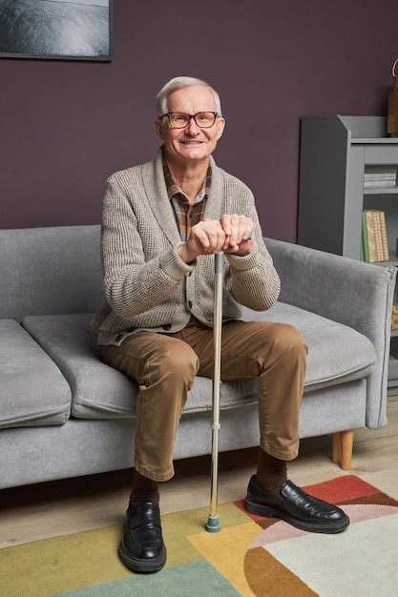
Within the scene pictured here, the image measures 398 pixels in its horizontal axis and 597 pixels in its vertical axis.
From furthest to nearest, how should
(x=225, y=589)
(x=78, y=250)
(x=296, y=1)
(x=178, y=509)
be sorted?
(x=296, y=1) → (x=78, y=250) → (x=178, y=509) → (x=225, y=589)

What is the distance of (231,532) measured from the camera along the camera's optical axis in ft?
6.92

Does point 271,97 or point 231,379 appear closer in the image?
point 231,379

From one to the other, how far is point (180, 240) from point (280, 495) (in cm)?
74

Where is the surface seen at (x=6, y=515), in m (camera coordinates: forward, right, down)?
(2.22, -0.53, 0.59)

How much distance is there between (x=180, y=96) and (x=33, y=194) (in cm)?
98

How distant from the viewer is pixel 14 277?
2.72m

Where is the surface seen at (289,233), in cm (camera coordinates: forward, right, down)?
(350, 39, -28)

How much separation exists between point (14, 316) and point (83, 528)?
2.90 feet

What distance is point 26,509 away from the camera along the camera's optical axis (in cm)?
225

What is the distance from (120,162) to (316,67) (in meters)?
0.97

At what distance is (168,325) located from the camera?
2242 millimetres

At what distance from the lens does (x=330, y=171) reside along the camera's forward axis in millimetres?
3193

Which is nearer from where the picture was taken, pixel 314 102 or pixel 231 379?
pixel 231 379

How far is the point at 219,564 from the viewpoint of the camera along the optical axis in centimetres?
196

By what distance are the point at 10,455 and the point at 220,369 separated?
598 mm

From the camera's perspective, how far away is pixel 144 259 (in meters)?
2.20

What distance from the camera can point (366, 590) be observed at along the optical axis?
1.86 meters

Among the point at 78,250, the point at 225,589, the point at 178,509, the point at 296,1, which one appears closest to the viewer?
the point at 225,589

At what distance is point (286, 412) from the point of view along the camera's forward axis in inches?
84.4

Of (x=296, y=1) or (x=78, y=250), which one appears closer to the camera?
(x=78, y=250)

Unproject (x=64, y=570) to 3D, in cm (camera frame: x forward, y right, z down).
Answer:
(193, -32, 65)

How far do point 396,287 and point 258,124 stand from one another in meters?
0.90
